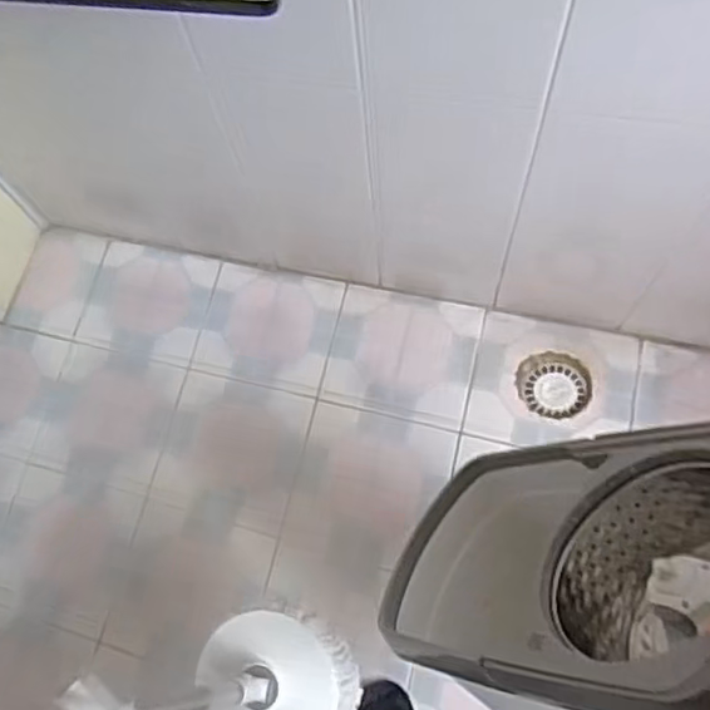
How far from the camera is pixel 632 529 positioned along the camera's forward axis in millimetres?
806

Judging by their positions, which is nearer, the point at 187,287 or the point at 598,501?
the point at 598,501

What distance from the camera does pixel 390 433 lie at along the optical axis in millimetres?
1373

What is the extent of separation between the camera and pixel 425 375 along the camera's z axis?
1.403 meters

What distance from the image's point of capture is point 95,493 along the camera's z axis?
136.0cm

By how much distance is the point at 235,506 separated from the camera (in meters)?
1.348

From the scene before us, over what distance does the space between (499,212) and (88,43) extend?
0.790 m

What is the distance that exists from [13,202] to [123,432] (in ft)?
1.700

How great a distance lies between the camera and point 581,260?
1.329 m

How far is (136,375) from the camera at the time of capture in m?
1.420

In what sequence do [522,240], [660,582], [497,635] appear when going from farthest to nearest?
[522,240] > [497,635] > [660,582]

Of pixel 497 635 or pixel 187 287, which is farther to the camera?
pixel 187 287

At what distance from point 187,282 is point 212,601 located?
597 millimetres

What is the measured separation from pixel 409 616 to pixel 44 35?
1.118m

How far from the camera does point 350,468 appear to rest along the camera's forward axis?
1.364 meters

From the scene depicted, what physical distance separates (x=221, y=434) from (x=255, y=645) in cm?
54.3

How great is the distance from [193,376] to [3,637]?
56.6 cm

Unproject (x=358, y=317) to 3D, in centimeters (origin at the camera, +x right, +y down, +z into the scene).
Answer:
(-0.4, -7.2, 145.2)

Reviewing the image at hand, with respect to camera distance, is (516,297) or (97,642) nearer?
(97,642)

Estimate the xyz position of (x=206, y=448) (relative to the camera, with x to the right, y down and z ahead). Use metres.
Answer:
(-0.277, 0.170, 1.377)

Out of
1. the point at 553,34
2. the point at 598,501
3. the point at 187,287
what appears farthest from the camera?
the point at 187,287

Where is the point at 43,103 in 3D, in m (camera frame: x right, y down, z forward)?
(-0.592, -0.480, 1.347)

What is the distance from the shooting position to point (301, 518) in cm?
134.5
